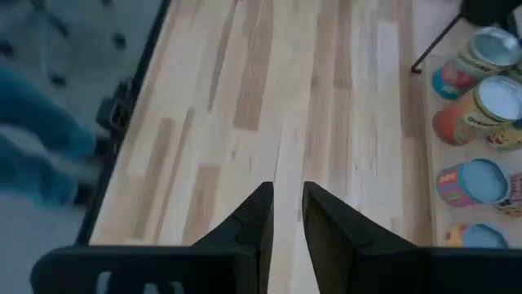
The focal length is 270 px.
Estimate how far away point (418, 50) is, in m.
0.556
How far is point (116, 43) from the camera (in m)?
1.513
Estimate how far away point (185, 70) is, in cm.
52.3
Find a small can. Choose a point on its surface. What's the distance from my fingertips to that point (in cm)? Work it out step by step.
Where the fingertips would meet: pixel (290, 195), depth ≈ 10.9 cm
Small can: pixel (486, 109), depth ≈ 34.7 cm
Forward = object depth - fingertip depth = 34.7 - 10.9 = 23.8 cm
Right of the fingertips ≈ 28.0 cm
Down from the fingertips ≈ -7.1 cm
Distance = √(forward² + right² + down²) = √(23.8² + 28.0² + (-7.1)²) = 37.4 cm
